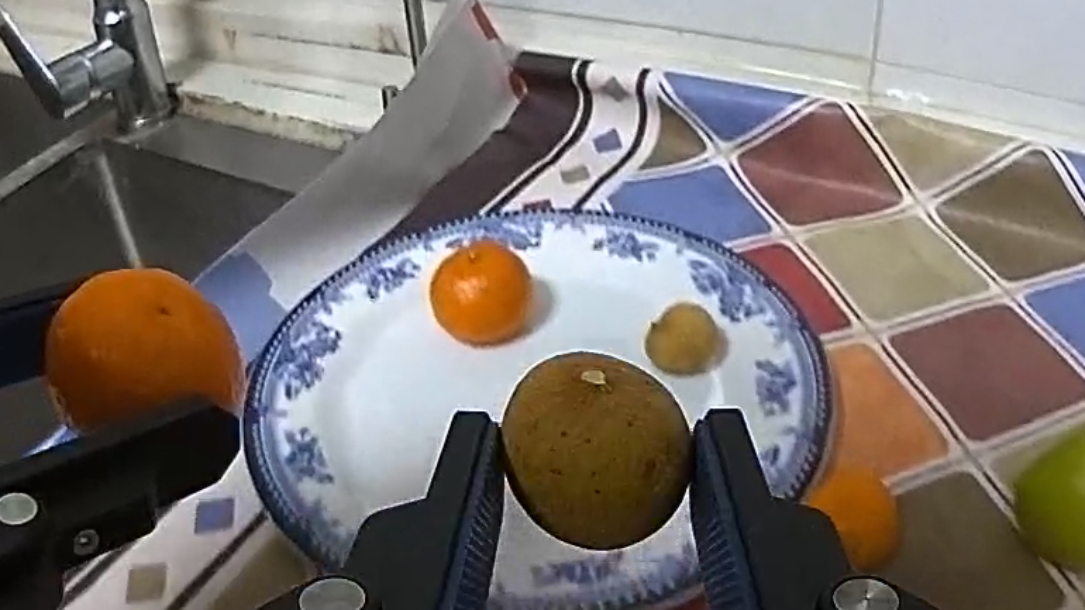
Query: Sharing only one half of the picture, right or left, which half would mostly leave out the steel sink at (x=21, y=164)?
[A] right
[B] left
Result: A
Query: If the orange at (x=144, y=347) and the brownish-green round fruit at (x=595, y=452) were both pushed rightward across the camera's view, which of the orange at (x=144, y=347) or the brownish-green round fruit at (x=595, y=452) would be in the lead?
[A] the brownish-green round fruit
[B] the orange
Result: A
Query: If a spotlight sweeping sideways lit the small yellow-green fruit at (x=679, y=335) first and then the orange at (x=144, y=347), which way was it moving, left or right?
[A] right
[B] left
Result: B
